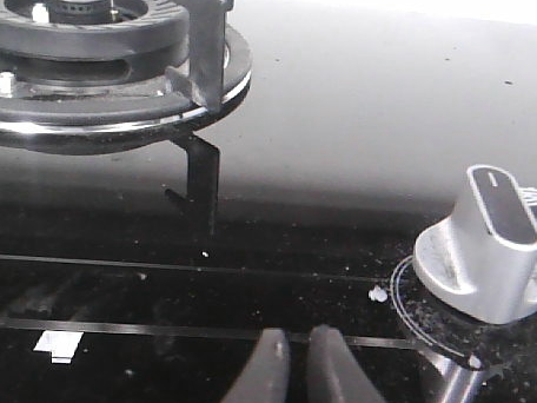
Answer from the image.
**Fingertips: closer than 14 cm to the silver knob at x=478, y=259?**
Yes

